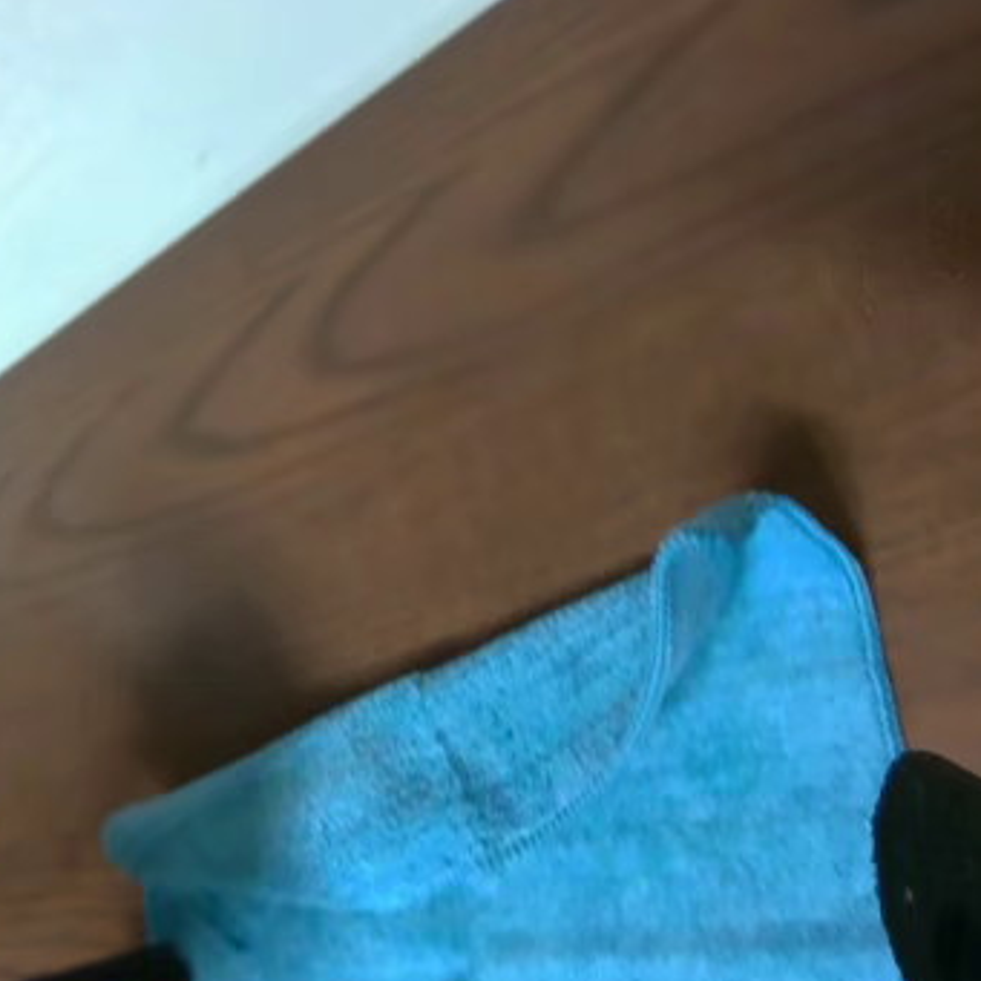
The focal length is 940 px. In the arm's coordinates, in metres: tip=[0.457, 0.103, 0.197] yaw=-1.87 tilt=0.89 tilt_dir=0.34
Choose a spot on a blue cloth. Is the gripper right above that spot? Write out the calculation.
Blue cloth: pixel (565, 824)
Going straight down, the gripper lands at: (849, 758)
Offset right in the picture ≈ -0.085 m
Offset up in the picture ≈ -0.022 m
Picture right, in the arm's axes = (cos(yaw), sin(yaw)) = (cos(-1.87), sin(-1.87)) = (-0.295, -0.956)
Picture up, in the arm's axes = (-sin(yaw), cos(yaw)) = (0.956, -0.295)
Move = offset right × picture right + offset up × picture up = -0.085 × (-0.295, -0.956) + (-0.022) × (0.956, -0.295) = (0.004, 0.088) m
Goal = tip + move = (0.457, 0.103) + (0.004, 0.088) = (0.461, 0.191) m
Distance to move = √(0.004² + 0.088²) = 0.088 m
Lined up (within 0.02 m)? 0.088 ≥ 0.02, so no
